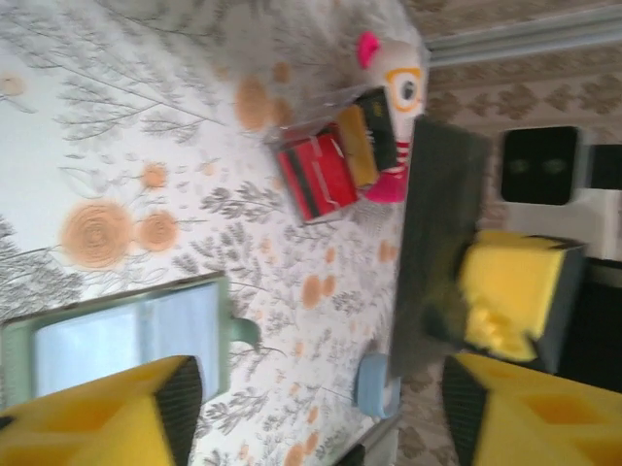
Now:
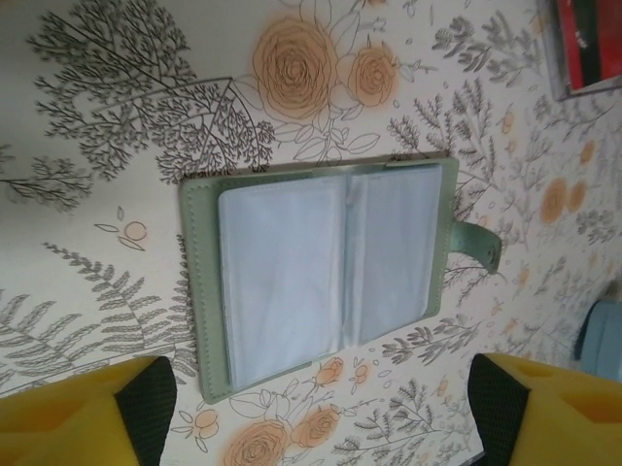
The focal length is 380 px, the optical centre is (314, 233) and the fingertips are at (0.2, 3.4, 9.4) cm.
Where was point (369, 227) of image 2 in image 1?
[162, 335]
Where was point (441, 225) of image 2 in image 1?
[222, 323]
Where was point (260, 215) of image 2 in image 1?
[71, 340]
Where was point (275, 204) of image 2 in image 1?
[83, 330]
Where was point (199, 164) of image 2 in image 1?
[18, 311]
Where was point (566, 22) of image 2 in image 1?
[293, 184]
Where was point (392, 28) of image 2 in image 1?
[170, 201]
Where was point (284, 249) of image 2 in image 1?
[92, 362]
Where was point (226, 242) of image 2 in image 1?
[41, 366]
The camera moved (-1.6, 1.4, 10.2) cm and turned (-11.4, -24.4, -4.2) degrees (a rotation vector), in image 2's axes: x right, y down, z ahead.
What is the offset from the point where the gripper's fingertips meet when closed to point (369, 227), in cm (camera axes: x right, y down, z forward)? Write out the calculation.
Match in image 1: (162, 335)
Lens distortion: small
Corrected for the turn = (162, 335) rotated by (11.4, 24.4, 4.2) degrees = (330, 247)
Disparity in x = 330 - 369 = -39 px
Pixels from centre = 330 - 314 = 16 px
Depth = (focal length * move right - pixels from centre * move ahead) / disparity = (380 * (-1.6) - 16 * 10.2) / (-39) = (-608 - 163.2) / (-39) = -771.2 / (-39) = 19.8 cm
Right of the camera = (x - centre x) * depth / focal length = (369 - 314) * 19.8 / 380 = 2.9 cm
Down from the camera = (y - centre y) * depth / focal length = (227 - 233) * 19.8 / 380 = -0.3 cm
From the fingertips = (right, down, depth) - fingertips = (2.9, -0.3, 19.8) - (0.2, 3.4, 9.4) = (2.7, -3.7, 10.4) cm
Would closing now pinch that exact spot? no
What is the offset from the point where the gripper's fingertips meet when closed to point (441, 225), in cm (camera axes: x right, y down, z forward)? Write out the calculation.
Match in image 1: (222, 323)
Lens distortion: small
Corrected for the turn = (222, 323) rotated by (11.4, 24.4, 4.2) degrees = (384, 243)
Disparity in x = 384 - 441 = -57 px
Pixels from centre = 384 - 314 = 70 px
Depth = (focal length * move right - pixels from centre * move ahead) / disparity = (380 * (-1.6) - 70 * 10.2) / (-57) = (-608 - 714) / (-57) = -1322 / (-57) = 23.2 cm
Right of the camera = (x - centre x) * depth / focal length = (441 - 314) * 23.2 / 380 = 7.8 cm
Down from the camera = (y - centre y) * depth / focal length = (225 - 233) * 23.2 / 380 = -0.5 cm
From the fingertips = (right, down, depth) - fingertips = (7.8, -0.5, 23.2) - (0.2, 3.4, 9.4) = (7.6, -3.9, 13.8) cm
Would closing now pinch that exact spot? no
